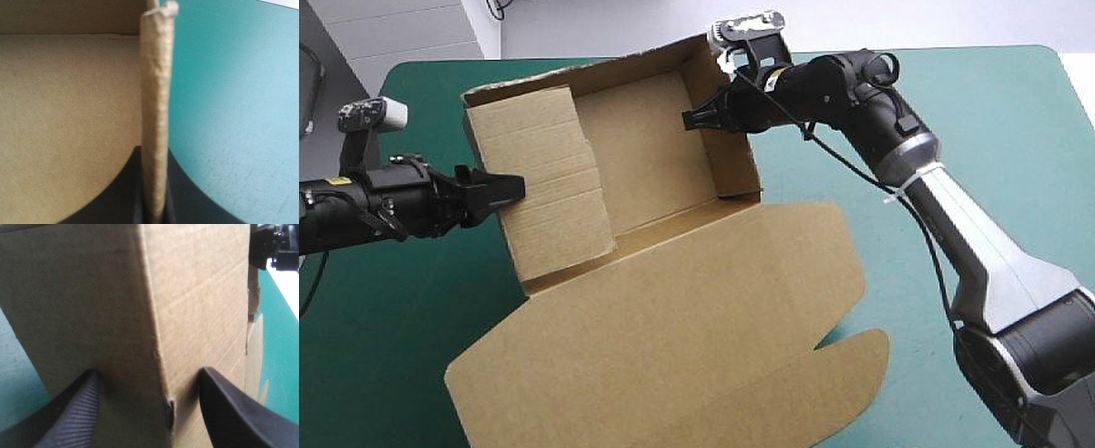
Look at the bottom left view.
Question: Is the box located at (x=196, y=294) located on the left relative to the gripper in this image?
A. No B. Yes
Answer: A.

